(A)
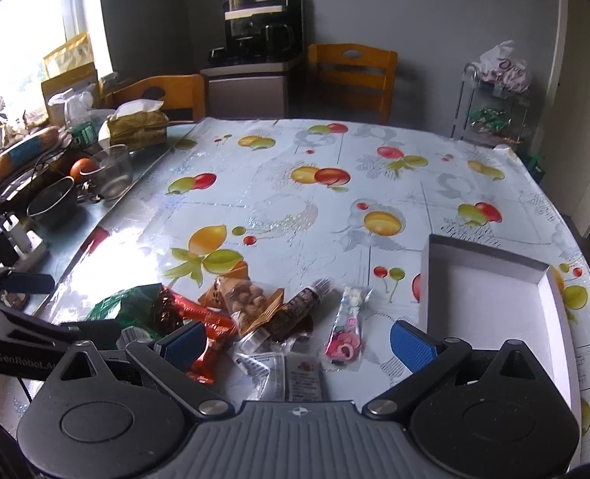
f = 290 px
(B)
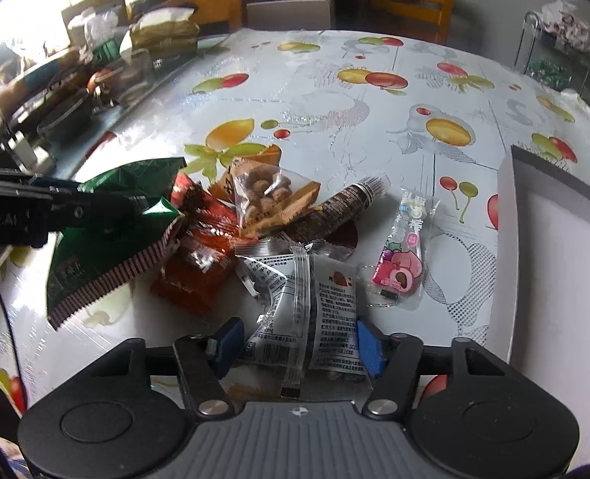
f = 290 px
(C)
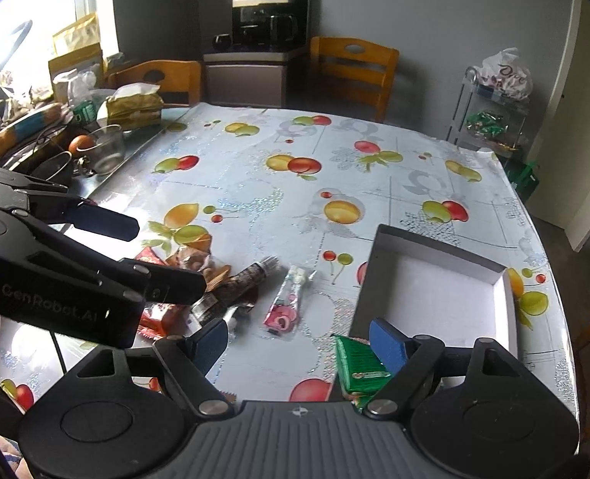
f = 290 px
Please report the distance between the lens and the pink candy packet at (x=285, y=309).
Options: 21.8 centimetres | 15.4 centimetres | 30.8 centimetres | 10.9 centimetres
30.8 centimetres
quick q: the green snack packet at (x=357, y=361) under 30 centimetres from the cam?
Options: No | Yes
Yes
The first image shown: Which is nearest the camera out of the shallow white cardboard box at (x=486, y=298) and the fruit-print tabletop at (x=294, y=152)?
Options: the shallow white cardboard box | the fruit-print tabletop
the shallow white cardboard box
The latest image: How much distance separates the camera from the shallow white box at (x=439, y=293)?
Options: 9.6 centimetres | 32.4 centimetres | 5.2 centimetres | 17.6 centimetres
32.4 centimetres
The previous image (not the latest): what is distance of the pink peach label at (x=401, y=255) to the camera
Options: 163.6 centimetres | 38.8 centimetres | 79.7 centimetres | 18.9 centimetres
18.9 centimetres
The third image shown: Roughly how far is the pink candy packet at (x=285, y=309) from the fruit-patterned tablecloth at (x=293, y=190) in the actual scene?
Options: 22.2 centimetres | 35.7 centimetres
22.2 centimetres
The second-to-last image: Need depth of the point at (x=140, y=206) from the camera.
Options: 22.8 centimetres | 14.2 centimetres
14.2 centimetres
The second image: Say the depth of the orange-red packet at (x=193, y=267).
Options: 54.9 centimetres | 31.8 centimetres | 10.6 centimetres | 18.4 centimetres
18.4 centimetres
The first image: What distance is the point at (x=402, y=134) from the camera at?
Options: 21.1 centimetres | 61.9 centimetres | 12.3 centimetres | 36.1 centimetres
61.9 centimetres
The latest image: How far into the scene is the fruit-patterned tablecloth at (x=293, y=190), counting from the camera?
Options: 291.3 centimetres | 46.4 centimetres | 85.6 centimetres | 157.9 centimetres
46.4 centimetres
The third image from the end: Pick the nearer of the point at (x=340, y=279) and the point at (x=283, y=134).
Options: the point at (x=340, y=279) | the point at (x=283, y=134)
the point at (x=340, y=279)
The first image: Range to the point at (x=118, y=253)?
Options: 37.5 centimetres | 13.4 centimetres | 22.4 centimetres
37.5 centimetres
